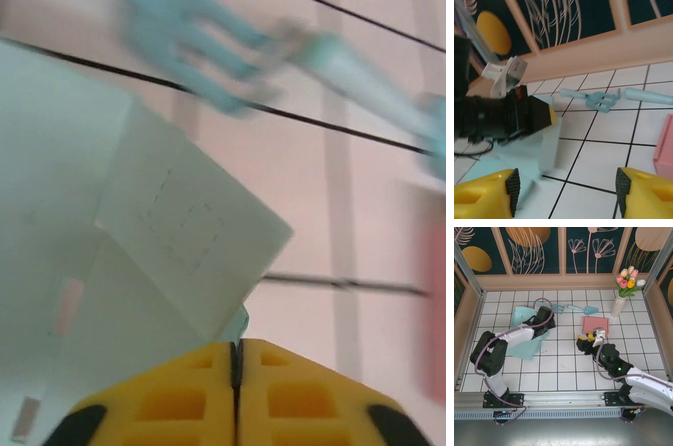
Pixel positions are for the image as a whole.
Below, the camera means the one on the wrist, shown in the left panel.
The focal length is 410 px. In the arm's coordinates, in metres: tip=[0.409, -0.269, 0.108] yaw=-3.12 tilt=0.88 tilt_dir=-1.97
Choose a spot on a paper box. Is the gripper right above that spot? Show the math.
Paper box: pixel (60, 221)
Going straight down, the gripper lands at: (139, 353)
Error right in the image ≈ -0.039 m
Error up in the image ≈ 0.055 m
Image right, in the arm's axes = (cos(yaw), sin(yaw)) = (cos(-3.12), sin(-3.12)) = (-1.000, -0.022)
Image up, in the arm's axes = (-sin(yaw), cos(yaw)) = (0.022, -1.000)
Move = error right × image right + error up × image up = -0.039 × (-1.000, -0.022) + 0.055 × (0.022, -1.000) = (0.040, -0.054) m
Target = tip + move = (0.409, -0.269) + (0.040, -0.054) = (0.449, -0.323) m
Length of the move = √(0.040² + (-0.054)²) = 0.067 m
Lined up (within 0.02 m)? 0.067 ≥ 0.02, so no
